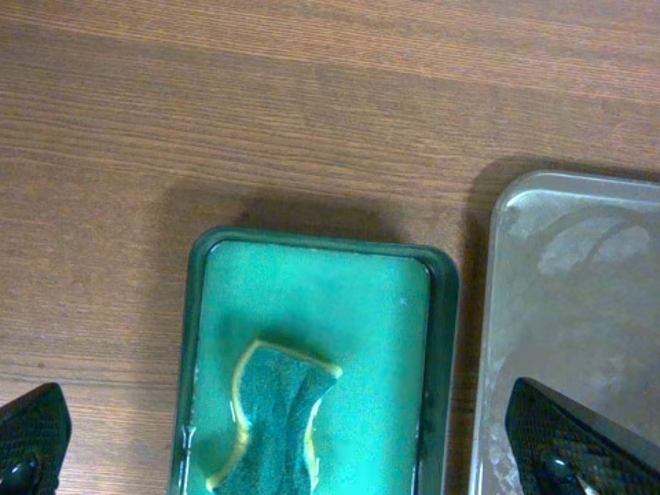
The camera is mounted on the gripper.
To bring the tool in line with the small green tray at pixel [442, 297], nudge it right.
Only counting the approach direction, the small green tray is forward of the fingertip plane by 22 cm.
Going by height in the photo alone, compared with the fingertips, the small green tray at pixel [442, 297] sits higher.
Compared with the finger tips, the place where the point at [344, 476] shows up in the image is lower.
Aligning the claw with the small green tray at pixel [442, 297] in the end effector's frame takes 11 cm right and 11 cm down.
